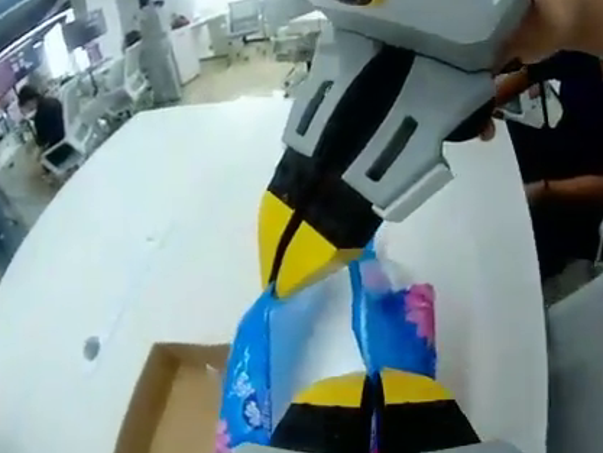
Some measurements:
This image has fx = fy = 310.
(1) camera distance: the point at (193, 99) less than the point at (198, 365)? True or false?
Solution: False.
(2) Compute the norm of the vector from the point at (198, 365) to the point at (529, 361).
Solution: Roughly 353 millimetres.
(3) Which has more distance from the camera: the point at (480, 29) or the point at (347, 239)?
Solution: The point at (347, 239).
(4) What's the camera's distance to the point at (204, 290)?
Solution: Roughly 396 millimetres.
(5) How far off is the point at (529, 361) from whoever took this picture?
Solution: Roughly 240 millimetres.
